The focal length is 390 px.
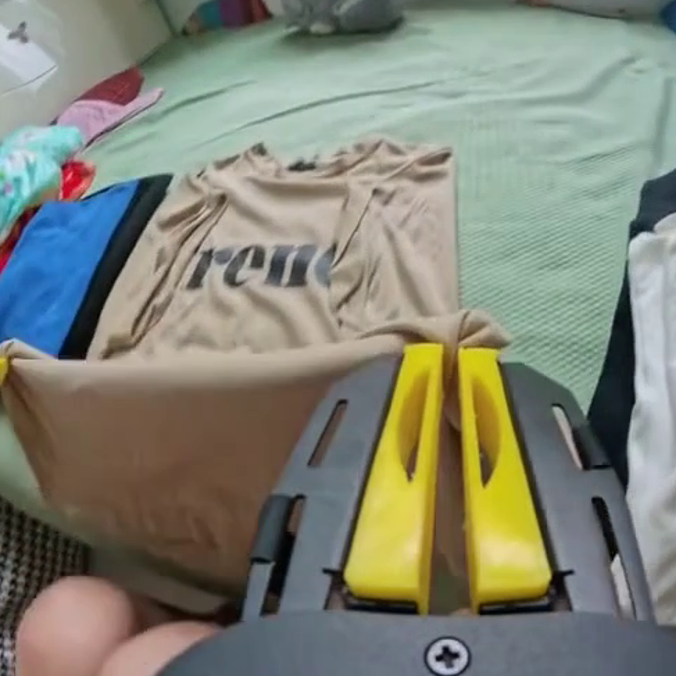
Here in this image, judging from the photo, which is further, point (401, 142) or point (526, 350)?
point (401, 142)

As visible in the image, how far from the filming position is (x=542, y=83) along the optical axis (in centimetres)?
51.2

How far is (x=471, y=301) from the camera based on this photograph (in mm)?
314

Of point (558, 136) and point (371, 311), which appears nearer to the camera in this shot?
point (371, 311)

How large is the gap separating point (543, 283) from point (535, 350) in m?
0.07

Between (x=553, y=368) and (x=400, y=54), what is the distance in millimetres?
777

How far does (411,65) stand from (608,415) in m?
0.75

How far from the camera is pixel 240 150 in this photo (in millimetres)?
582

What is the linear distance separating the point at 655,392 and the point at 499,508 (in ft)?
0.58

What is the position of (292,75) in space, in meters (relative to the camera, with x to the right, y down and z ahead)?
(-0.133, -0.555, 0.749)

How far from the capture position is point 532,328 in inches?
11.18

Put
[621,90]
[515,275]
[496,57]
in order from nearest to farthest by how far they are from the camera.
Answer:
[515,275], [621,90], [496,57]

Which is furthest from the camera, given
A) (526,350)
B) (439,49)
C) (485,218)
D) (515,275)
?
(439,49)

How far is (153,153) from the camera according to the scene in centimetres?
70.6

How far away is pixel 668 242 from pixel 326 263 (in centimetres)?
30.5

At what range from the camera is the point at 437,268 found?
34.4 cm

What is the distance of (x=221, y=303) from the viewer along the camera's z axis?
1.354 ft

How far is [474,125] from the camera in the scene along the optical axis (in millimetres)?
461

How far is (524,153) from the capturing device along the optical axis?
1.328 ft

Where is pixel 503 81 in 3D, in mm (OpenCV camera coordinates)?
(249, -450, 543)

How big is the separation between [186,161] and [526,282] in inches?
22.89

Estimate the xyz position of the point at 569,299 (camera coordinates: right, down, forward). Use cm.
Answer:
(19.4, -3.6, 28.6)

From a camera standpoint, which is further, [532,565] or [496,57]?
[496,57]
